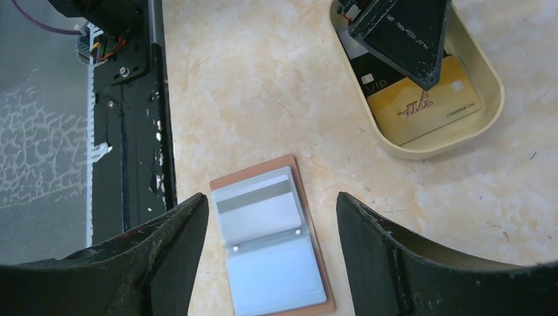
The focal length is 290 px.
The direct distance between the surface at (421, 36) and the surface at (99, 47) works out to 18.0 inches.
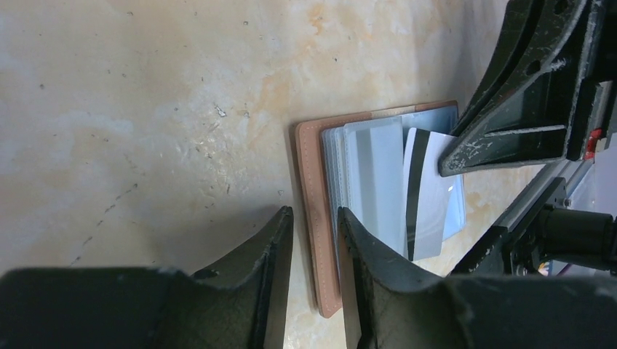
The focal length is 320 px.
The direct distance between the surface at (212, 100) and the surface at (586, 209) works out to 26.9 inches.
